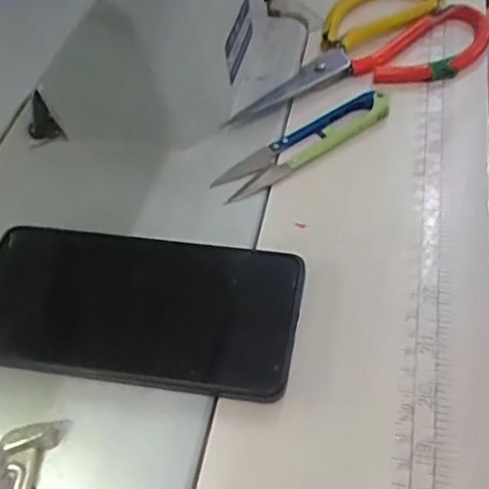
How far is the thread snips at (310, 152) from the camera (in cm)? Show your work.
Endpoints: (212, 188), (380, 92)
Actual size: about 11.7 cm
Size in pixels = sqrt((380 - 212)^2 + (188 - 92)^2) = 193 px
Focal length: about 610 px
Distance from the camera = focal length * actual size / size in pixels = 610 * 11.7 / 193 = 37.0 cm
